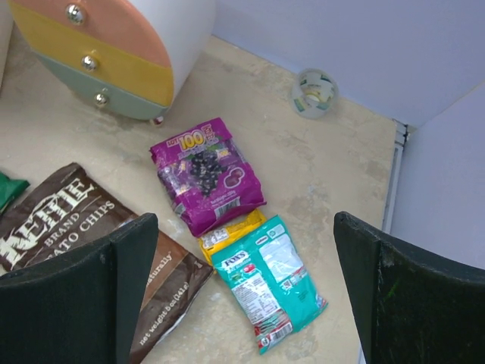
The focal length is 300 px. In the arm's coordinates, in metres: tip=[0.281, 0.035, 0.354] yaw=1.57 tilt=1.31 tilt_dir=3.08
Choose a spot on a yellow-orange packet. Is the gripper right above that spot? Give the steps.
Yellow-orange packet: at (221, 238)
Spot straight below the gripper: (202, 280)
Gap right in the image ~ 0.027 m
Gap up in the image ~ 0.065 m
Image right, in the arm's axes = (cos(yaw), sin(yaw)) = (cos(1.57), sin(1.57)) = (0.001, 1.000)
Image up, in the arm's axes = (-sin(yaw), cos(yaw)) = (-1.000, 0.001)
Move = gap right * image right + gap up * image up = 0.027 * (0.001, 1.000) + 0.065 * (-1.000, 0.001) = (-0.065, 0.027) m
New position = tip + move = (0.281, 0.035) + (-0.065, 0.027) = (0.216, 0.062) m
Distance to move = sqrt((-0.065)**2 + 0.027**2) = 0.070 m
Lined up (within 0.02 m)? 0.070 >= 0.02, so no
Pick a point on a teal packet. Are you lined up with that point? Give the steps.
Teal packet: at (263, 271)
Spot straight below the gripper: (202, 280)
Gap right in the image ~ 0.093 m
Gap up in the image ~ 0.017 m
Image right, in the arm's axes = (cos(yaw), sin(yaw)) = (cos(1.57), sin(1.57)) = (0.001, 1.000)
Image up, in the arm's axes = (-sin(yaw), cos(yaw)) = (-1.000, 0.001)
Move = gap right * image right + gap up * image up = 0.093 * (0.001, 1.000) + 0.017 * (-1.000, 0.001) = (-0.017, 0.093) m
New position = tip + move = (0.281, 0.035) + (-0.017, 0.093) = (0.264, 0.128) m
Distance to move = sqrt((-0.017)**2 + 0.093**2) = 0.095 m
Lined up (within 0.02 m)? 0.095 >= 0.02, so no
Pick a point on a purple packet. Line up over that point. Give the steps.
Purple packet: at (213, 187)
Spot straight below the gripper: (202, 280)
Gap right in the image ~ 0.008 m
Gap up in the image ~ 0.136 m
Image right, in the arm's axes = (cos(yaw), sin(yaw)) = (cos(1.57), sin(1.57)) = (0.001, 1.000)
Image up, in the arm's axes = (-sin(yaw), cos(yaw)) = (-1.000, 0.001)
Move = gap right * image right + gap up * image up = 0.008 * (0.001, 1.000) + 0.136 * (-1.000, 0.001) = (-0.136, 0.008) m
New position = tip + move = (0.281, 0.035) + (-0.136, 0.008) = (0.145, 0.043) m
Distance to move = sqrt((-0.136)**2 + 0.008**2) = 0.136 m
Already lined up (within 0.02 m)? 0.136 >= 0.02, so no
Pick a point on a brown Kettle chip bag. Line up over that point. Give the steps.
Brown Kettle chip bag: at (68, 212)
Spot straight below the gripper: (202, 280)
Gap right in the image ~ -0.194 m
Gap up in the image ~ 0.087 m
Image right, in the arm's axes = (cos(yaw), sin(yaw)) = (cos(1.57), sin(1.57)) = (0.001, 1.000)
Image up, in the arm's axes = (-sin(yaw), cos(yaw)) = (-1.000, 0.001)
Move = gap right * image right + gap up * image up = -0.194 * (0.001, 1.000) + 0.087 * (-1.000, 0.001) = (-0.087, -0.194) m
New position = tip + move = (0.281, 0.035) + (-0.087, -0.194) = (0.194, -0.159) m
Distance to move = sqrt((-0.087)**2 + (-0.194)**2) = 0.213 m
Already lined up (within 0.02 m)? 0.213 >= 0.02, so no
